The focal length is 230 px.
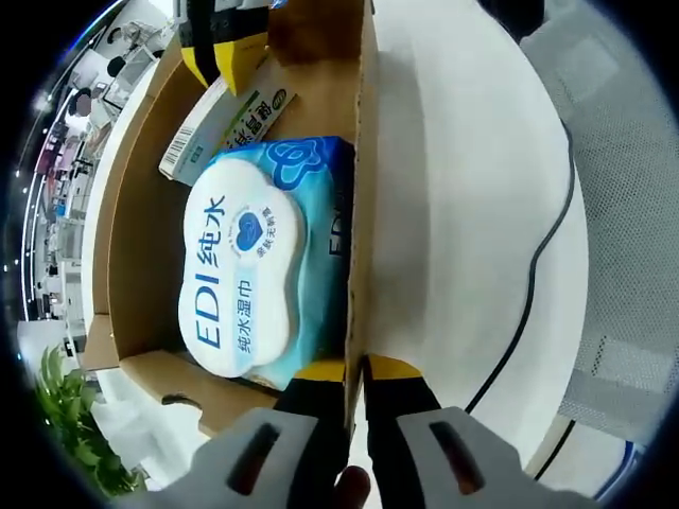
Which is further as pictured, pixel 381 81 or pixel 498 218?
pixel 381 81

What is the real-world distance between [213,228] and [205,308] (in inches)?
1.50

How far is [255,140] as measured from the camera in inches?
5.50

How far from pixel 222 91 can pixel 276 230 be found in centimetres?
10.7

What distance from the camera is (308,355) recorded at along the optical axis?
0.297ft

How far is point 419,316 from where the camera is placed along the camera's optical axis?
13.0 centimetres

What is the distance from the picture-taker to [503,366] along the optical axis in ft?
0.30

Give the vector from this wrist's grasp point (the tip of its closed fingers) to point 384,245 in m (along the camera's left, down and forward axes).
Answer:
(-0.022, -0.058, 0.012)

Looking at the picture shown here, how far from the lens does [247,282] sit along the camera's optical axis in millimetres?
85

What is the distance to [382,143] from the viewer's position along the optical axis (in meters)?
0.14

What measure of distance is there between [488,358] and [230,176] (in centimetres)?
18.4

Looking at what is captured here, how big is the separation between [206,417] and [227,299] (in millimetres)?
57

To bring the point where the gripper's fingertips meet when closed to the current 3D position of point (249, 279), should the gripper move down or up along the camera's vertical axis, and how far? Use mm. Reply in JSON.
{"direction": "up", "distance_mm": 42}

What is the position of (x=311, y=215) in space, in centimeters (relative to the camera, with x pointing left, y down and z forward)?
(1.7, -1.7, 9.0)

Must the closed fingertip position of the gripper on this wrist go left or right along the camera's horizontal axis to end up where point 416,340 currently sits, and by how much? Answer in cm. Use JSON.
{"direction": "right", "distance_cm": 4.2}

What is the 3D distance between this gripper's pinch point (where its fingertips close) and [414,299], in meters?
0.05

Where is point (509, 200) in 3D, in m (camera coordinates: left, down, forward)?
(-0.107, -0.039, 0.122)

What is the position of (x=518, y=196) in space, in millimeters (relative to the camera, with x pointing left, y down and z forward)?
(-115, -43, 121)

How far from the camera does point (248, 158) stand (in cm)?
9.8

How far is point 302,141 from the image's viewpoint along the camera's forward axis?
0.10 meters

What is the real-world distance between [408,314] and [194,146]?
170 millimetres

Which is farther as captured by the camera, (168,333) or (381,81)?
(381,81)

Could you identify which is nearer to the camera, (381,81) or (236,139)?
(236,139)

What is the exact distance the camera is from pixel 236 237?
8.6 cm

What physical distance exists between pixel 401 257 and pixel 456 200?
0.170 ft
